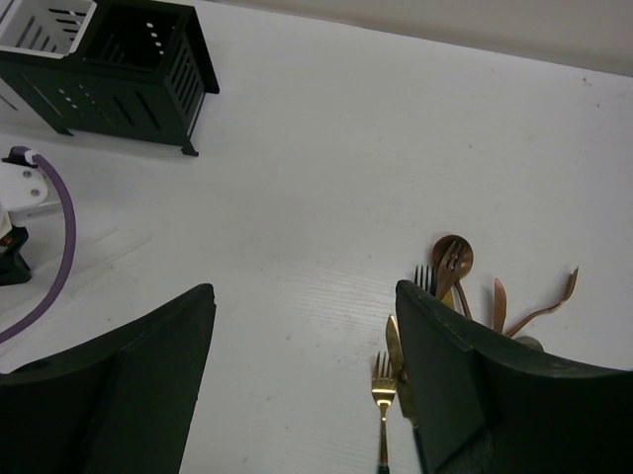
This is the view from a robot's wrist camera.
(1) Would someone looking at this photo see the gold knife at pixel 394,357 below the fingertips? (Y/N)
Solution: Y
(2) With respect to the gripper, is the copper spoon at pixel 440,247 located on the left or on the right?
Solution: right
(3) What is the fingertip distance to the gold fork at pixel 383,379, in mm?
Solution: 293 millimetres
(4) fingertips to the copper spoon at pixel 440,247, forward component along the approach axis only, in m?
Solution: 0.196 metres
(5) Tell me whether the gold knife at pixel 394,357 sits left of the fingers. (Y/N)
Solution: N
